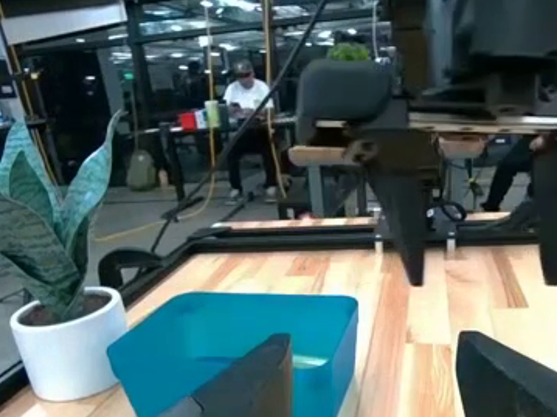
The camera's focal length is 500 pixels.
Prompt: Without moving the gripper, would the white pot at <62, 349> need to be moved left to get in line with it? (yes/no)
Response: No.

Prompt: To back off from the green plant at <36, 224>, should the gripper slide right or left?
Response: Right.

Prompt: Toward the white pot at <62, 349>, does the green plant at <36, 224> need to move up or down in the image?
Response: Down.

